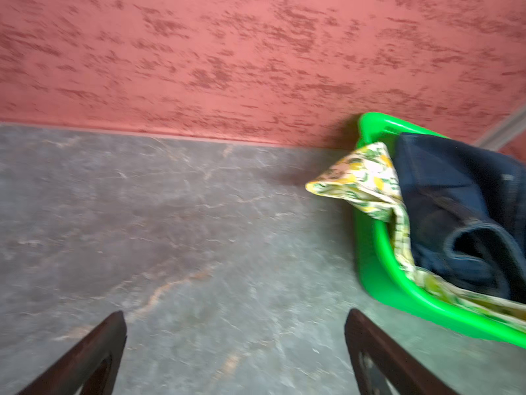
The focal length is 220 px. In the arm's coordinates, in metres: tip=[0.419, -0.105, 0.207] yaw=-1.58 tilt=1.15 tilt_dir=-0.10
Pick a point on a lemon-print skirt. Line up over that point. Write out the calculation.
Lemon-print skirt: at (362, 181)
Where the gripper would land: (195, 363)
Offset right in the picture ≈ 0.184 m
Offset up in the picture ≈ 0.171 m
Picture right, in the arm's axes = (cos(yaw), sin(yaw)) = (cos(-1.58), sin(-1.58)) = (-0.009, -1.000)
Picture up, in the arm's axes = (-sin(yaw), cos(yaw)) = (1.000, -0.009)
Move = offset right × picture right + offset up × picture up = 0.184 × (-0.009, -1.000) + 0.171 × (1.000, -0.009) = (0.169, -0.186) m
Goal = tip + move = (0.419, -0.105) + (0.169, -0.186) = (0.588, -0.291) m
Length of the move = √(0.169² + (-0.186)²) = 0.251 m
Lined up before moving (within 0.02 m)? 0.251 ≥ 0.02, so no
